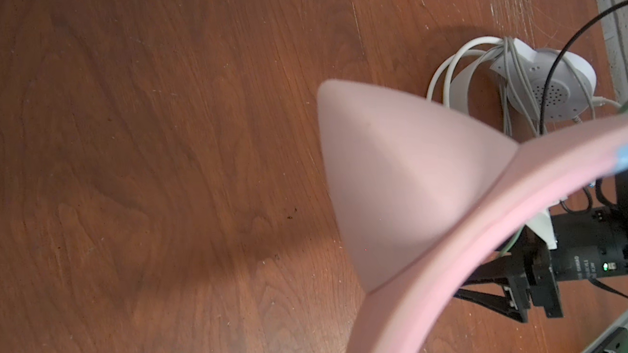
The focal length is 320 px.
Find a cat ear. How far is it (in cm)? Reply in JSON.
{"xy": [413, 161], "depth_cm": 6.7}
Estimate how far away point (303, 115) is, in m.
0.30
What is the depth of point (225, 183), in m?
0.26
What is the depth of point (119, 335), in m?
0.22
